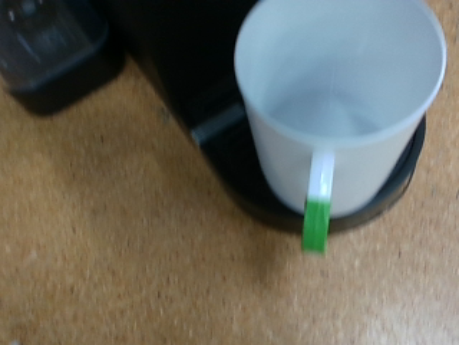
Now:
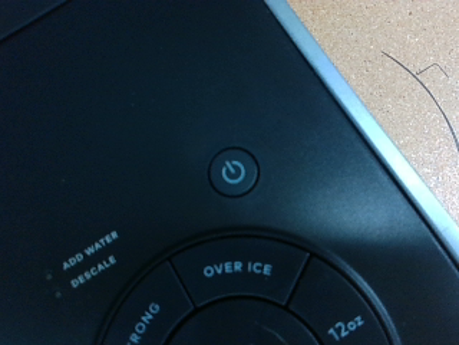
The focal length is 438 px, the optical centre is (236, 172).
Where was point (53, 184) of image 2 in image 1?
out of view
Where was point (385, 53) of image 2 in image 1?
out of view
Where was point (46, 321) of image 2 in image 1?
out of view
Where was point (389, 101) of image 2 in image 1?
out of view
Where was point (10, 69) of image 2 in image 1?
out of view
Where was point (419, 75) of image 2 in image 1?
out of view
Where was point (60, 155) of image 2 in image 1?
out of view
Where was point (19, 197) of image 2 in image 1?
out of view
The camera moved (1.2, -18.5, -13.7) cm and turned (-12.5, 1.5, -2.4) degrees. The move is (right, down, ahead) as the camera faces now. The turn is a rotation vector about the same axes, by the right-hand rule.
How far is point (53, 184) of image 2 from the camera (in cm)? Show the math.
Same point in image 1: out of view, so can't triangulate
Depth by eye ~ 11.0 cm
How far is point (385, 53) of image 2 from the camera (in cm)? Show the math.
Same point in image 1: out of view, so can't triangulate
Depth by eye ~ 43.4 cm
